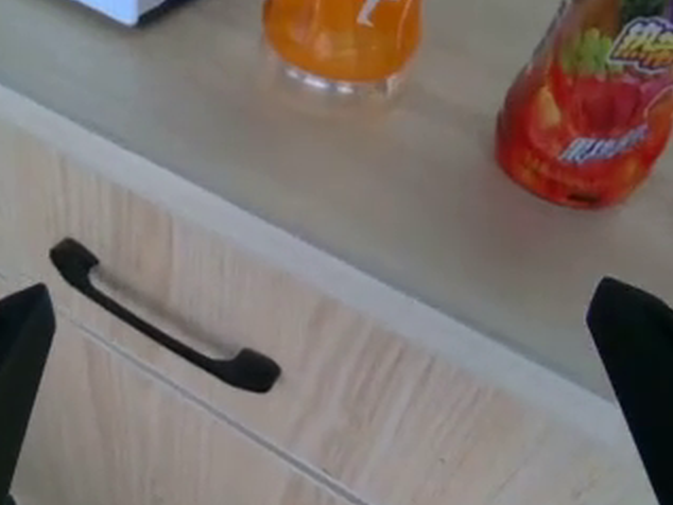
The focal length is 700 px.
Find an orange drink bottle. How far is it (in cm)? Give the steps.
Position in the image: (342, 7)
Edge pixels: (264, 24), (421, 24)
Size in the image = 421 - 264 = 157 px
Real size ≈ 6.5 cm
Distance from the camera = focal length × real size / size in the image = 700 × 6.5 / 157 = 29.0 cm
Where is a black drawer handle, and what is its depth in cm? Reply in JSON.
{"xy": [247, 372], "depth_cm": 31.2}
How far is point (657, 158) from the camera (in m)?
0.272
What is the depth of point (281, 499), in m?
0.415
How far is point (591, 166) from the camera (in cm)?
26.3
